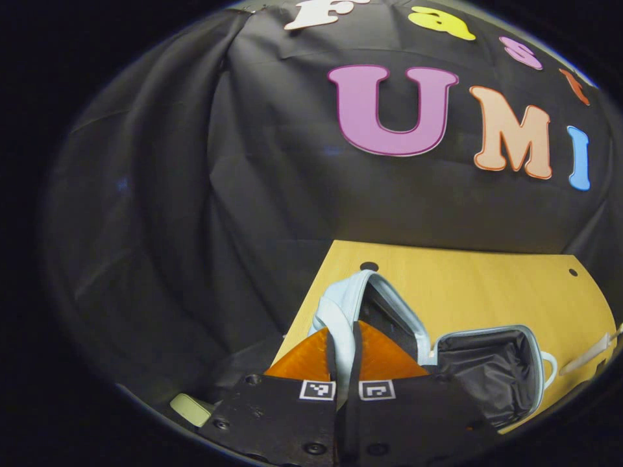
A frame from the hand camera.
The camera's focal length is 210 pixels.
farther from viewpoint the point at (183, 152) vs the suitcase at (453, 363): point at (183, 152)
